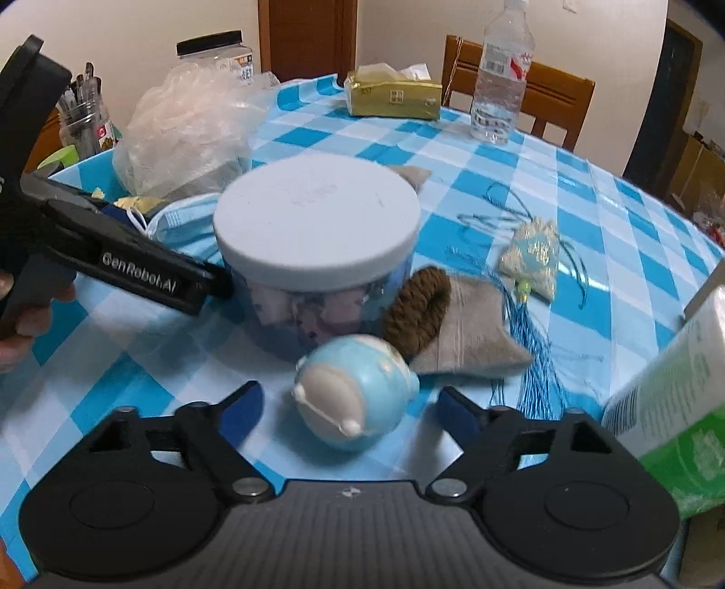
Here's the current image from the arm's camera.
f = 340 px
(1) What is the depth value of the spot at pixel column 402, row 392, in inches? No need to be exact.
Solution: 5 in, roughly.
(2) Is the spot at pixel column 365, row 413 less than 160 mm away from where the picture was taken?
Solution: yes
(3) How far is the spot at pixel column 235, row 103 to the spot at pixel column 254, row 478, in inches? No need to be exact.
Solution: I'd say 11 in.
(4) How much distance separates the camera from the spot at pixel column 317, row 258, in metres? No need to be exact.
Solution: 0.12 m.
